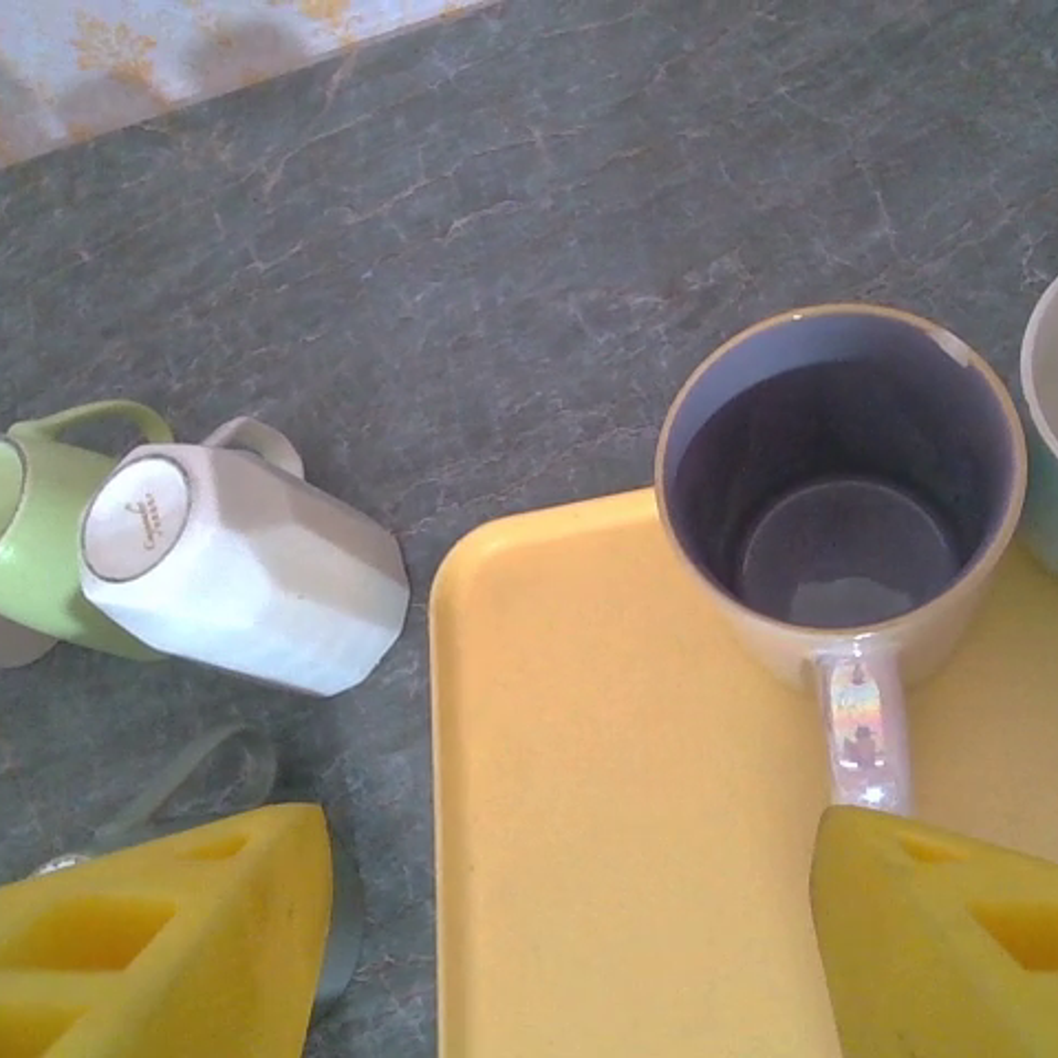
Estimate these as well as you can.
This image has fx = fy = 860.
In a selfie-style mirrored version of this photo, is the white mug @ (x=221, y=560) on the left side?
no
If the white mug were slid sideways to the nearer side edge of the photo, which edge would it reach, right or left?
left
